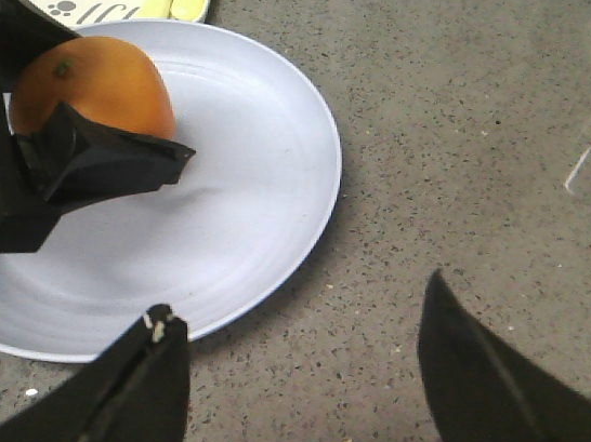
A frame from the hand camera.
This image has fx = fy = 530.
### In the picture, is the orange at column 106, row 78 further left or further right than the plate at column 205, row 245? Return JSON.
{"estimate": "left"}

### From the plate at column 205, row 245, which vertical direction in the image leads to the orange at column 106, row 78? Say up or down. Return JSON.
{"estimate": "up"}

